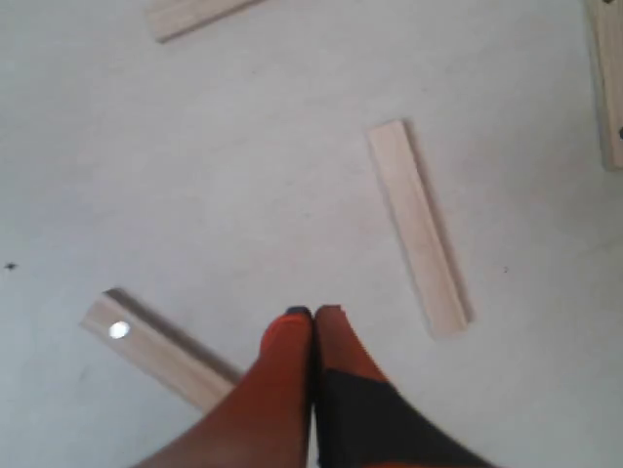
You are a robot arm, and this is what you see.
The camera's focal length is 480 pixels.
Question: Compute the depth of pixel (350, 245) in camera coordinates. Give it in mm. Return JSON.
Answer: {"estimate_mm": 239}

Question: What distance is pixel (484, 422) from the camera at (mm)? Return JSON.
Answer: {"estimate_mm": 240}

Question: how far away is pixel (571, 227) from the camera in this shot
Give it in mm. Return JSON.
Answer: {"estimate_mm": 247}

